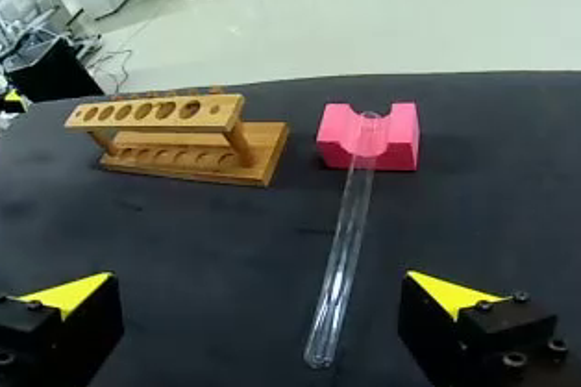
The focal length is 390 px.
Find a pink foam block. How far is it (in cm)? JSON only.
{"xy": [395, 145], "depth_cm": 29.2}
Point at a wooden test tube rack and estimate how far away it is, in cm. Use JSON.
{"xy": [189, 145], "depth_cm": 41.5}
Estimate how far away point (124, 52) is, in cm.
274.5
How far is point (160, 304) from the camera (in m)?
0.309
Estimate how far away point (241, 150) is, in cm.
35.2
